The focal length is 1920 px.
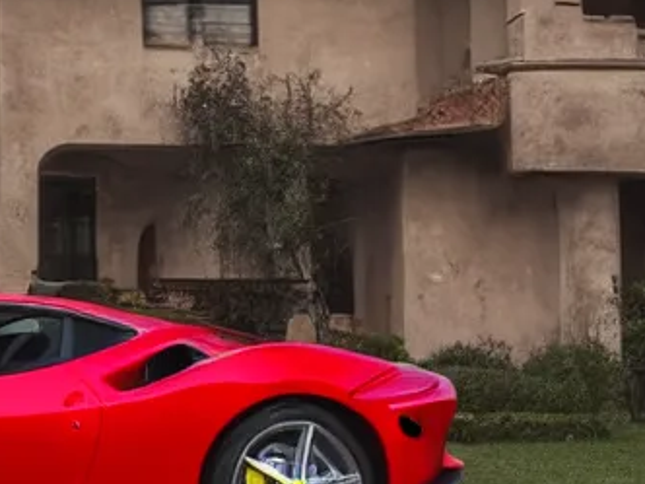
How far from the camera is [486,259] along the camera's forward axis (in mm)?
22892

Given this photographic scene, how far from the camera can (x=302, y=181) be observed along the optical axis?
21.9 m

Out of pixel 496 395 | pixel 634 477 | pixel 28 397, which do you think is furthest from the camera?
pixel 496 395

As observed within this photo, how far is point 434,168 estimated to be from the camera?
898 inches

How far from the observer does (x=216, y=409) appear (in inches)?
324

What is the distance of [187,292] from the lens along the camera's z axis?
22500 mm

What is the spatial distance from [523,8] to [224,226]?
428cm

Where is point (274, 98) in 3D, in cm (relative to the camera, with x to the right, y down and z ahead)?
(-57, -173, 2306)

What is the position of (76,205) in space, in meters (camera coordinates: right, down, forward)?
(-3.23, -0.48, 25.09)

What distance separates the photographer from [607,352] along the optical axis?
21409 mm

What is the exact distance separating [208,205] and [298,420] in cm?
1477

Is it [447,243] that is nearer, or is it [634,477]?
[634,477]

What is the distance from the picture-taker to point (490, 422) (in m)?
16.9

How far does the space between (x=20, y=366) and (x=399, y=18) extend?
16062 millimetres

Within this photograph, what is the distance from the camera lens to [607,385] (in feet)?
67.8

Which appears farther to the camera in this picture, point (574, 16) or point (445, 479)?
point (574, 16)

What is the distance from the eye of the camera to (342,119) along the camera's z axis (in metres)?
23.1

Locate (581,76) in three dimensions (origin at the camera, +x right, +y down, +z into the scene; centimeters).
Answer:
(292, -187, 2187)

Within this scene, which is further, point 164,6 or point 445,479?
point 164,6

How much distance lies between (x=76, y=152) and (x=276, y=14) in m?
3.34

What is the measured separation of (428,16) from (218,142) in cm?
344

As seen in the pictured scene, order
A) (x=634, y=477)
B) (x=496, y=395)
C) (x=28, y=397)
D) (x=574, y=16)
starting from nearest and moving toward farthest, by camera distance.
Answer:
(x=28, y=397) → (x=634, y=477) → (x=496, y=395) → (x=574, y=16)

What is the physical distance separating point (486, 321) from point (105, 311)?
48.2 feet
